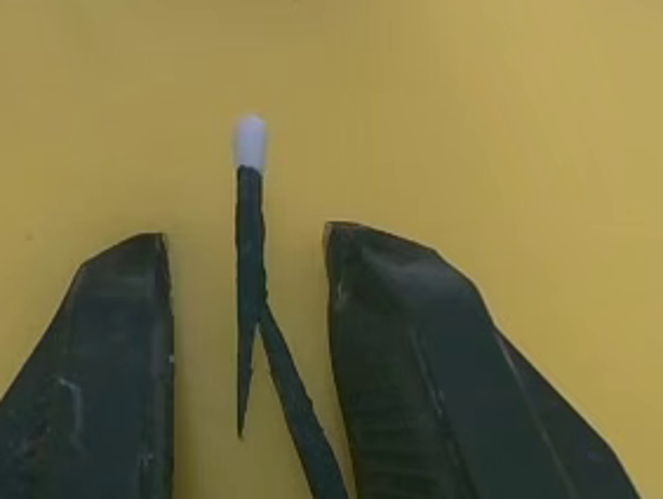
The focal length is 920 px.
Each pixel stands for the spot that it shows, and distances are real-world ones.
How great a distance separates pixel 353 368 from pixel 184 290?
0.064 ft

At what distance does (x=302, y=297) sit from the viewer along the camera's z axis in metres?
0.098

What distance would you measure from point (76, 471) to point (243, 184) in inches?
1.90

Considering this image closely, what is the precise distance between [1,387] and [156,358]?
2.3 centimetres

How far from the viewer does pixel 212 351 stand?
94 millimetres

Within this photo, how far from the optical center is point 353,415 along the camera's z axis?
92mm

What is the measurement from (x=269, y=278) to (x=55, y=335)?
2.6cm

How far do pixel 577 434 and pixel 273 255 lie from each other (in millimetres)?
38

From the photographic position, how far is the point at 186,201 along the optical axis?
10.3 cm

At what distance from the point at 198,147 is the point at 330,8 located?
0.096 ft

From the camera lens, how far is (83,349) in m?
0.076

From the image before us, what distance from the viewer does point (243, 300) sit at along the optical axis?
0.097 m

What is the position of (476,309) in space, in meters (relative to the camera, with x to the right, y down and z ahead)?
(0.012, 0.005, 0.083)

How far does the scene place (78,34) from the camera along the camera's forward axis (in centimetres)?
11.0

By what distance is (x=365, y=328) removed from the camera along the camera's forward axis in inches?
3.52

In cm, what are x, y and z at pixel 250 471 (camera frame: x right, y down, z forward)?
(-0.8, 2.1, 8.9)

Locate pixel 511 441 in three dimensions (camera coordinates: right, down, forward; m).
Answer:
(0.013, 0.013, 0.070)

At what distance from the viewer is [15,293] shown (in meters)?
0.094
